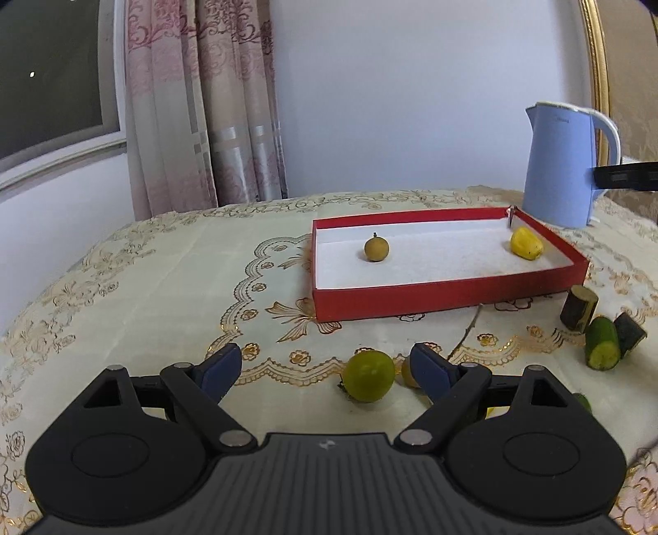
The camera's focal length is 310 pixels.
The camera sees the tablecloth seen at (165, 288) at a depth of 35.3 cm.
The distance from the tablecloth seen at (165, 288) to the red box seen at (448, 296) is 32.8 cm.
Relative to the spot at pixel (561, 397), the spot at pixel (465, 153) is further back by 97.3 cm.
The depth at the red box seen at (448, 296) is 26.4 cm.
